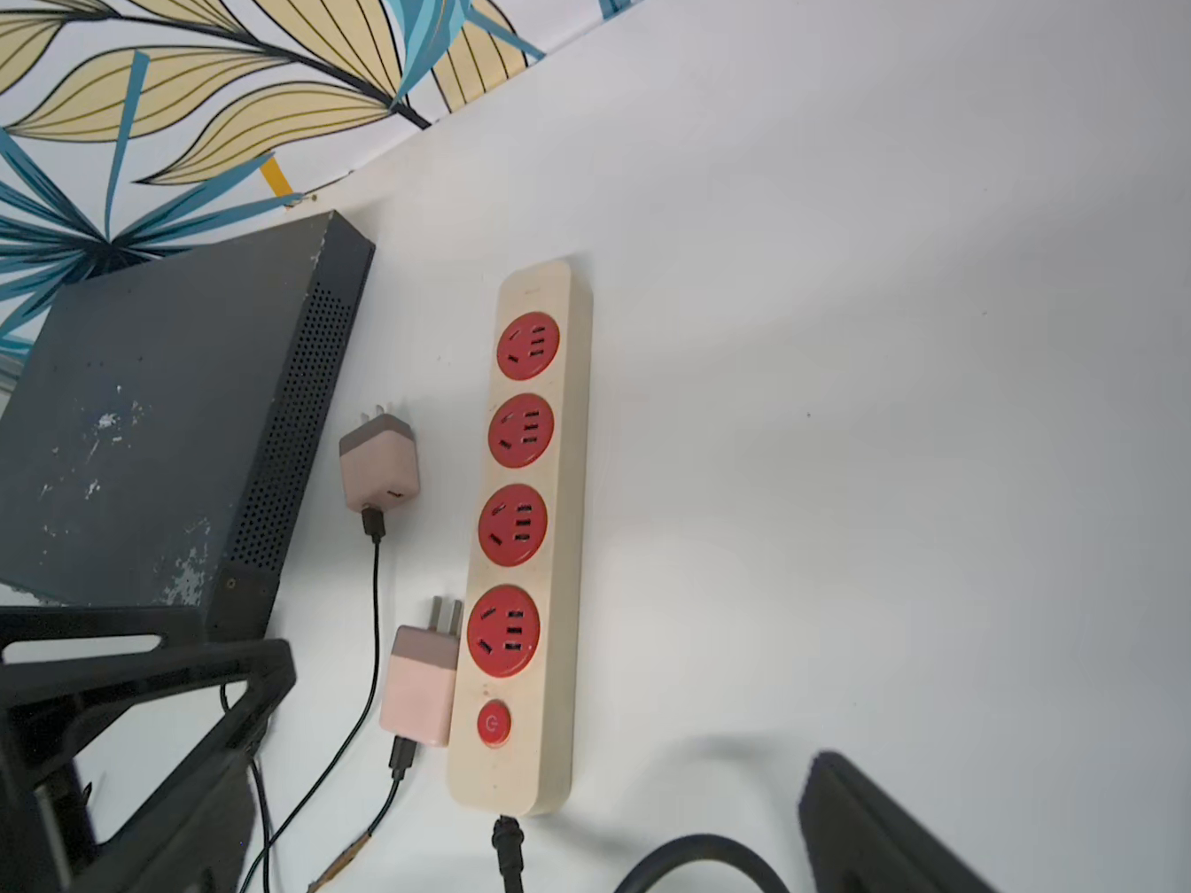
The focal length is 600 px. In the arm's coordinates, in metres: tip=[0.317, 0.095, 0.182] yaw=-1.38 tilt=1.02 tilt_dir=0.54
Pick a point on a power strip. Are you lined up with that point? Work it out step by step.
Power strip: at (510, 729)
Going straight down, the gripper lands at: (740, 774)
Error right in the image: about -0.085 m
Error up in the image: about 0.014 m
Image right, in the arm's axes = (cos(yaw), sin(yaw)) = (cos(-1.38), sin(-1.38)) = (0.190, -0.982)
Image up, in the arm's axes = (-sin(yaw), cos(yaw)) = (0.982, 0.190)
Move = error right * image right + error up * image up = -0.085 * (0.190, -0.982) + 0.014 * (0.982, 0.190) = (-0.002, 0.086) m
Target = tip + move = (0.317, 0.095) + (-0.002, 0.086) = (0.315, 0.181) m
Distance to move = sqrt((-0.002)^2 + 0.086^2) = 0.086 m
Lined up (within 0.02 m)? 0.086 >= 0.02, so no
